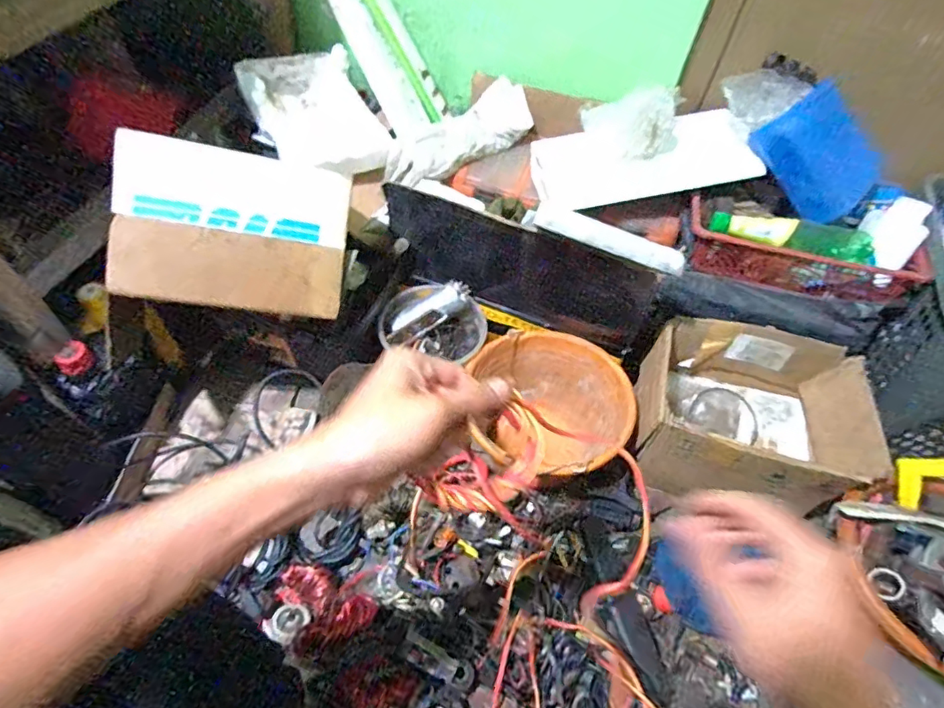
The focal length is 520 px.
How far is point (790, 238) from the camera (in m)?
0.759
